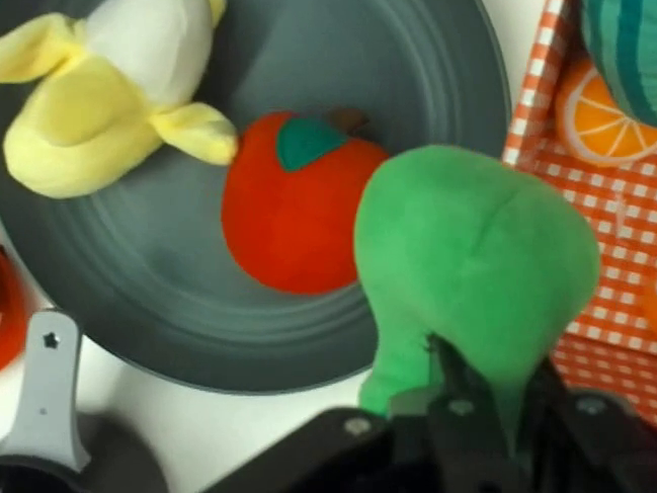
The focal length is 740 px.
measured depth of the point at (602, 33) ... 26.9 cm
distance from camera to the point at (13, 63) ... 31.8 cm
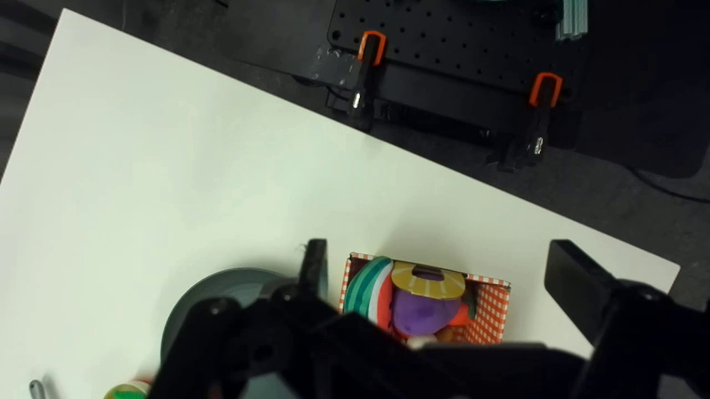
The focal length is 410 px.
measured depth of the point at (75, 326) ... 61.3 cm
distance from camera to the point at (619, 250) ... 51.6 cm
